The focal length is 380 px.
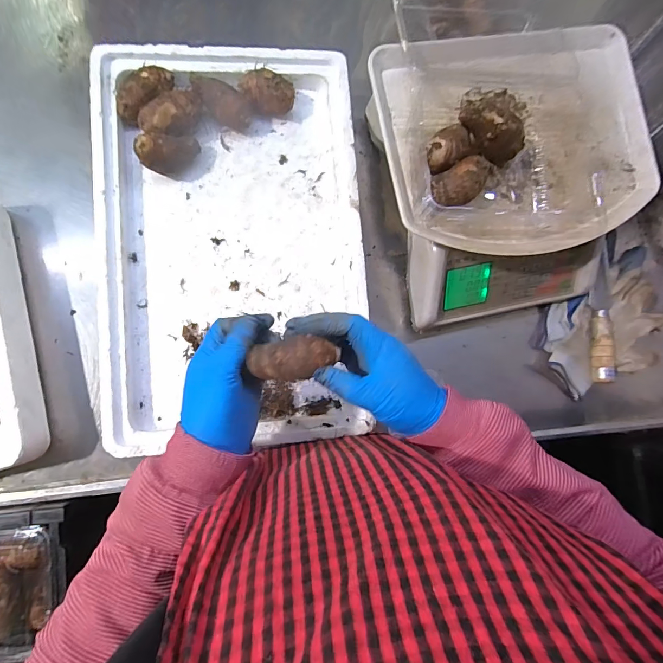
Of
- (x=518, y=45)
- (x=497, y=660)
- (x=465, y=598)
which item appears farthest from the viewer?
(x=518, y=45)

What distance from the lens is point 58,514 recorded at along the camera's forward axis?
1.266ft

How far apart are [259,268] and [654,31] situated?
56.4cm

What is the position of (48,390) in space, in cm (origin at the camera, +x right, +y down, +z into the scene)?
(-33.4, 6.9, 42.5)

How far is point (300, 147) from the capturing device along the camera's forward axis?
49.8 centimetres

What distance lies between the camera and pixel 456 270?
0.462m

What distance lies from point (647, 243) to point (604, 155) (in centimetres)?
24.9

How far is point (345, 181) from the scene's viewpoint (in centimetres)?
47.6

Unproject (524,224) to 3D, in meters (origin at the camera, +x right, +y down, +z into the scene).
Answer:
(0.205, -0.114, 0.427)

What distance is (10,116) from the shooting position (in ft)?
1.497

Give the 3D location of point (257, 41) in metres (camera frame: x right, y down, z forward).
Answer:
(-0.102, -0.390, 0.532)

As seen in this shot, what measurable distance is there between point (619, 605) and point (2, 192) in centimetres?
65.6

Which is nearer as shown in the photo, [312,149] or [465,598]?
[465,598]

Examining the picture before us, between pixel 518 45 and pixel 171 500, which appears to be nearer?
pixel 171 500

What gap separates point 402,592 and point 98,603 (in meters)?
0.227

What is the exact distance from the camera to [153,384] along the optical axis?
426 millimetres

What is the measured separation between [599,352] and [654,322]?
115 mm

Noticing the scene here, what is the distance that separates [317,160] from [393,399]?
346mm

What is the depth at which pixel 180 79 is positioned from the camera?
0.470m

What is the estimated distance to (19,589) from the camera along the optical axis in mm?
388

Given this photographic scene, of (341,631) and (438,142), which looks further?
(438,142)

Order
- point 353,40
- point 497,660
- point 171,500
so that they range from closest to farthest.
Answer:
point 497,660, point 171,500, point 353,40

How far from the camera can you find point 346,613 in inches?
6.13
